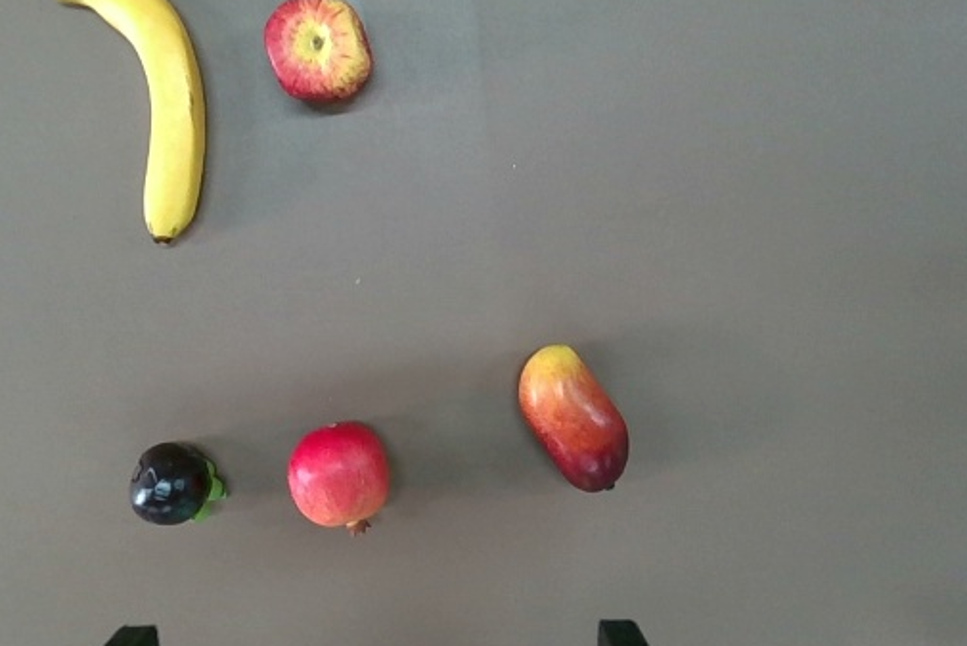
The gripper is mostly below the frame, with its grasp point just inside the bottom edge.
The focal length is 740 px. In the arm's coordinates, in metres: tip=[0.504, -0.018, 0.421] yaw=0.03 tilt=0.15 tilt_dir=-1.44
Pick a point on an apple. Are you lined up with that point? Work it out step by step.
Apple: pixel (318, 46)
Going straight down, the gripper lands at: (408, 312)
Gap right in the image ≈ -0.053 m
Gap up in the image ≈ 0.187 m
Image right, in the arm's axes = (cos(yaw), sin(yaw)) = (cos(0.03), sin(0.03)) = (1.000, 0.030)
Image up, in the arm's axes = (-sin(yaw), cos(yaw)) = (-0.030, 1.000)
Move = gap right × image right + gap up × image up = -0.053 × (1.000, 0.030) + 0.187 × (-0.030, 1.000) = (-0.059, 0.185) m
Target = tip + move = (0.504, -0.018) + (-0.059, 0.185) = (0.445, 0.167) m
Length of the move = √((-0.059)² + 0.185²) = 0.194 m
Lined up (within 0.02 m)? 0.194 ≥ 0.02, so no
